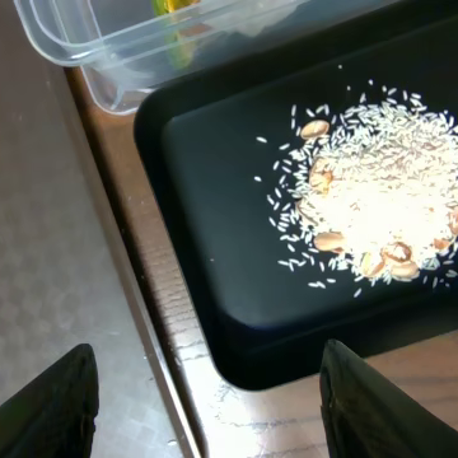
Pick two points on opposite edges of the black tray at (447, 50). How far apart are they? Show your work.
Physical size ≈ 19.6 cm
Opposite edges: (318, 35), (421, 337)
Size in pixels = √((421 - 318)² + (337 - 35)²) = 319 px
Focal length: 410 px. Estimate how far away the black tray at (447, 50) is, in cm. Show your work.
Distance from the camera = focal length · physical size / size in pixels = 410 · 19.6 / 319 = 25.2 cm
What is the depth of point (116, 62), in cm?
19.7
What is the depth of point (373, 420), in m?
0.066
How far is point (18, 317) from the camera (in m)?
0.288
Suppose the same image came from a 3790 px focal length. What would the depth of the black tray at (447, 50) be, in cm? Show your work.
Distance from the camera = focal length · physical size / size in pixels = 3790 · 19.6 / 319 = 232.9 cm
